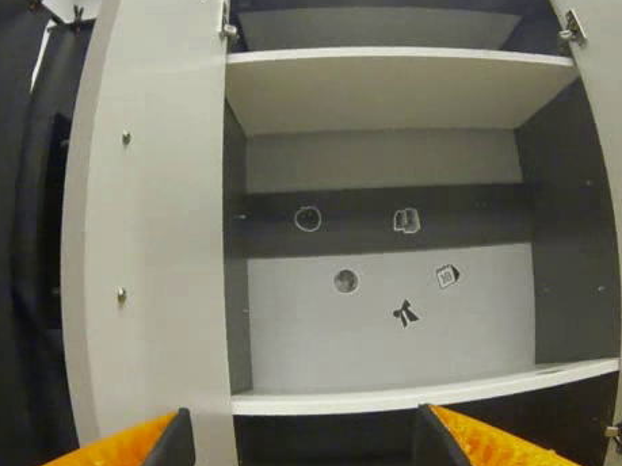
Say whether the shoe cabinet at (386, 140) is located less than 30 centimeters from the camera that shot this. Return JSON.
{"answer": false}
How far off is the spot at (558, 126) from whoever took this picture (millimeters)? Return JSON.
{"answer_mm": 505}
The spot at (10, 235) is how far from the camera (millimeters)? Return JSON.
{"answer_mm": 758}
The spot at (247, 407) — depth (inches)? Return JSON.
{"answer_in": 15.4}
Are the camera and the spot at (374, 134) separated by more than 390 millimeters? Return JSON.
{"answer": true}
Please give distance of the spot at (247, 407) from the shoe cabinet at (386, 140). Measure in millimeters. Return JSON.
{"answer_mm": 489}
